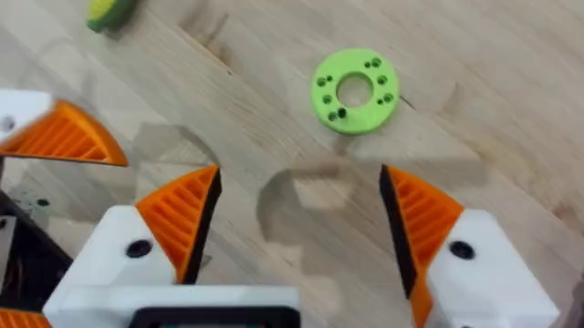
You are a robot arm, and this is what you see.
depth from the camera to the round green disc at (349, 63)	344 mm
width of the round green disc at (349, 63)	88 mm
